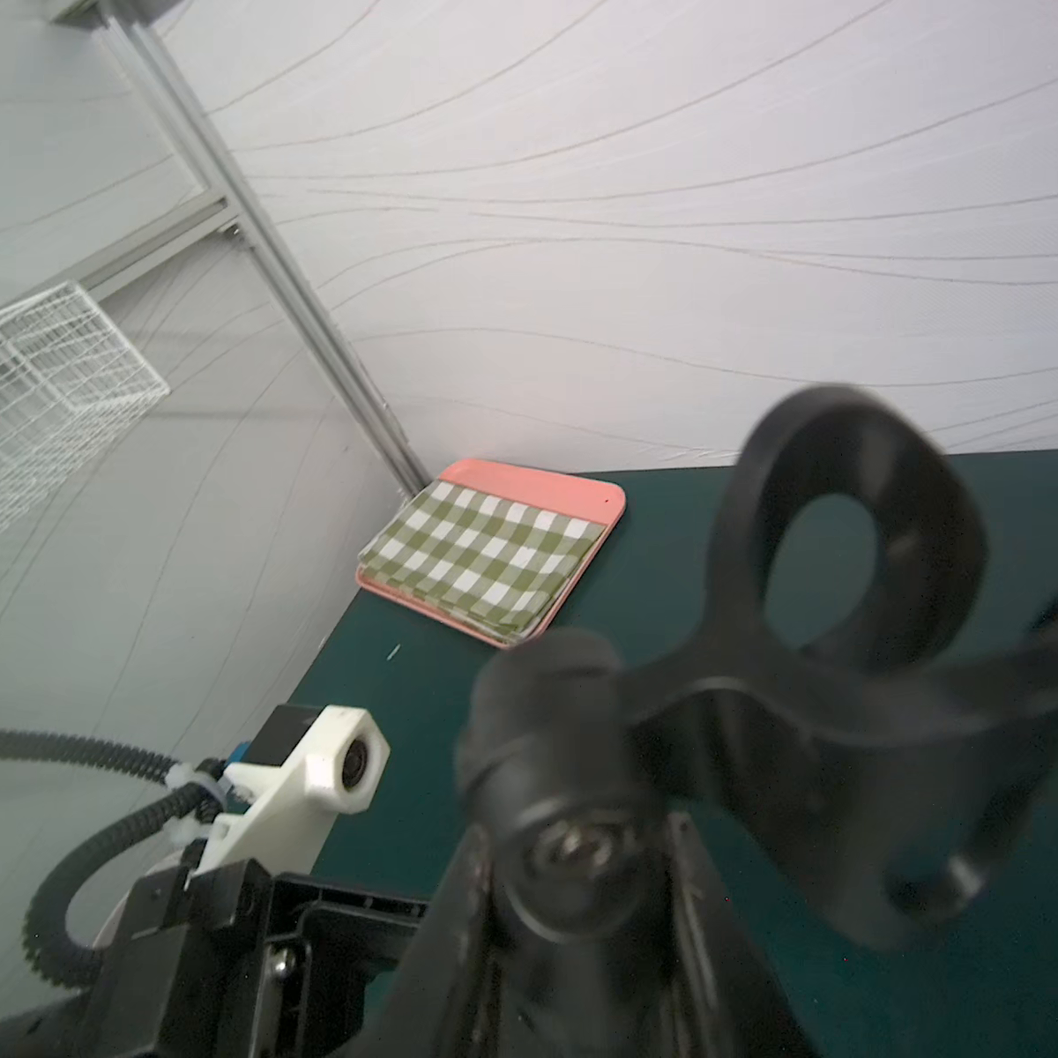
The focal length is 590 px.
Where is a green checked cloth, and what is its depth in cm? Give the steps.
Position in the image: (484, 556)
Opposite edges: (447, 615), (502, 499)
Apparent size = √((502 − 447)² + (615 − 499)²) = 128 px
Physical size ≈ 15.4 cm
Distance = focal length × physical size ÷ apparent size = 590 × 15.4 ÷ 128 = 71.0 cm
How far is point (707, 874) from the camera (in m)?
0.077
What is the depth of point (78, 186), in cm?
52.8
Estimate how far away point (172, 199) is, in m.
0.596
